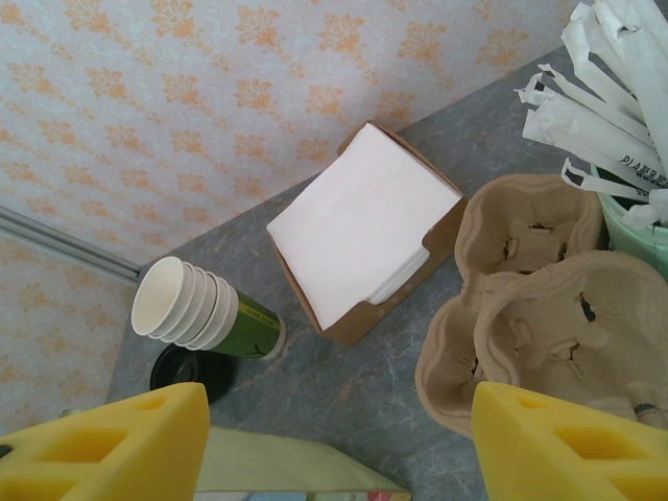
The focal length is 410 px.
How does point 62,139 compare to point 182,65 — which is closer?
point 182,65

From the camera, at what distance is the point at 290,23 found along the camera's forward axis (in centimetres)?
45.8

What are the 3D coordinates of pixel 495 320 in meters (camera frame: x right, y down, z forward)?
(0.093, 0.044, 0.240)

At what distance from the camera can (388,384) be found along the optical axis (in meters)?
0.42

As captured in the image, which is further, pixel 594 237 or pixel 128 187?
pixel 128 187

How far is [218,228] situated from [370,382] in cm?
45.9

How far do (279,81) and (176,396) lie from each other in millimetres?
504

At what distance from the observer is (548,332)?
268 millimetres

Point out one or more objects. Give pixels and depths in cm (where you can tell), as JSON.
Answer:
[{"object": "straws", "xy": [605, 104], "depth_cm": 22.3}, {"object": "loose carriers", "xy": [522, 303]}]

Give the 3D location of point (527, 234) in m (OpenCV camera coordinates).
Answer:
(0.168, -0.011, 0.360)

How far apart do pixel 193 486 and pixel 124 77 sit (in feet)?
1.85

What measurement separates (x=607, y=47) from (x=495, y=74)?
330 mm

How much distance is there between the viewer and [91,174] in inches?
26.64

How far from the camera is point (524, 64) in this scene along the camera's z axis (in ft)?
1.62

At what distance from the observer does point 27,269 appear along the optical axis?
2.560 feet

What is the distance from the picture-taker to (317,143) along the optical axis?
2.007ft

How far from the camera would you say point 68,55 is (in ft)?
1.62

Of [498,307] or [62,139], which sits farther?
[62,139]
